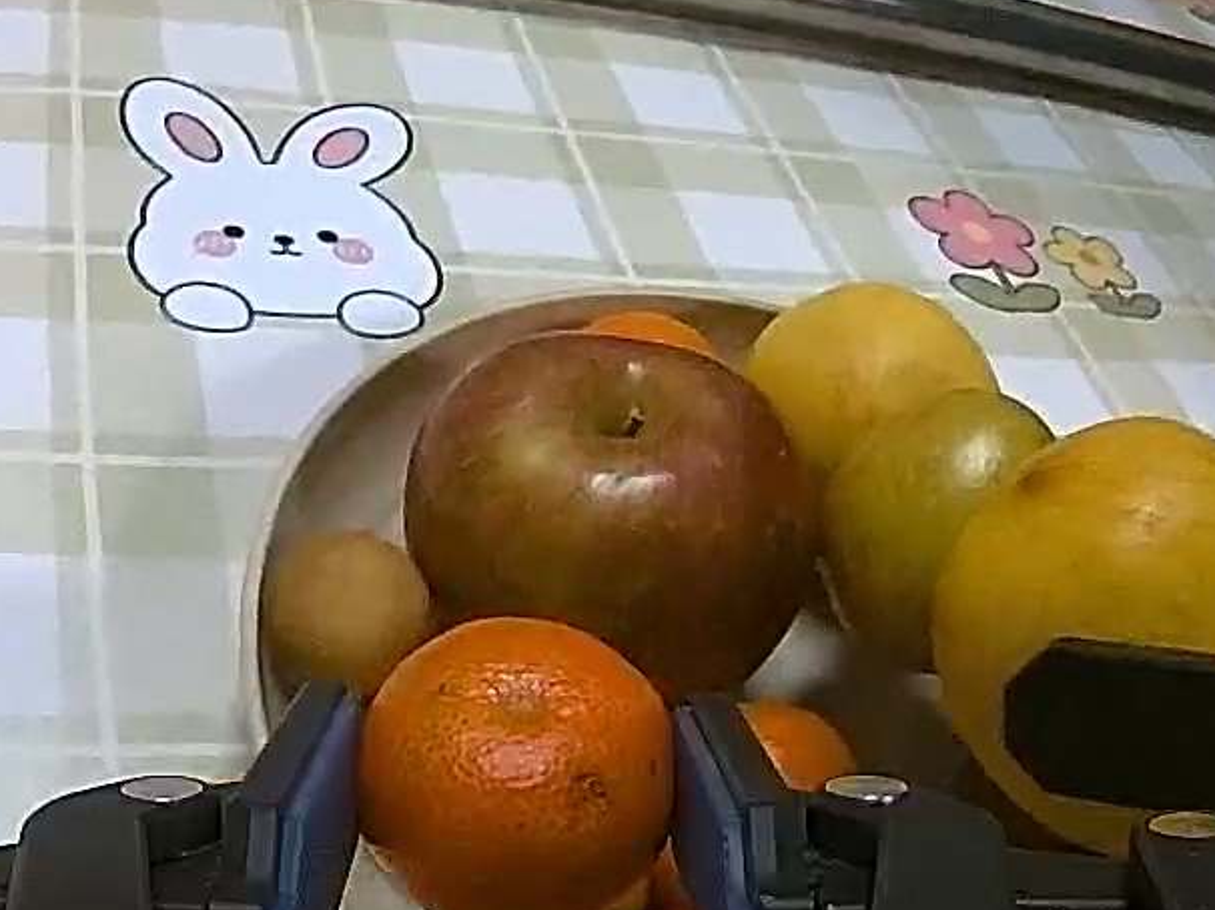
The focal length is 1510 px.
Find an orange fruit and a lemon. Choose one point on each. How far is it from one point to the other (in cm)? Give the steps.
Orange fruit: pixel (518, 744), depth ≈ 14.4 cm
Lemon: pixel (897, 510), depth ≈ 23.4 cm
Offset across the image ≈ 6.3 cm
Depth offset = 23.4 - 14.4 = 9.0 cm
Total distance = √(offset across the image² + depth offset²) = √(6.3² + 9.0²) = 11.0 cm
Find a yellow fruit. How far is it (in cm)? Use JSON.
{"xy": [1153, 536], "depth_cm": 17.5}
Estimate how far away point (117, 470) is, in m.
0.28
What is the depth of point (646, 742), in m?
0.15
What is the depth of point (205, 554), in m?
0.27
